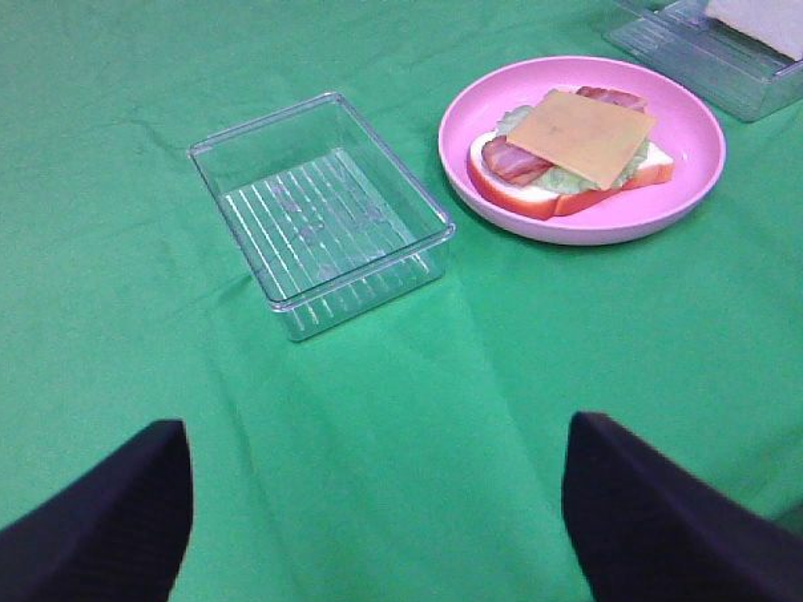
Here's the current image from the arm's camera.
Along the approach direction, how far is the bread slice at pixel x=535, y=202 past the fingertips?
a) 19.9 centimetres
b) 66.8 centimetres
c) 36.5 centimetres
c)

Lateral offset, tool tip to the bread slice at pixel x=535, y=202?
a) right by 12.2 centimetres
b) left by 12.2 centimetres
a)

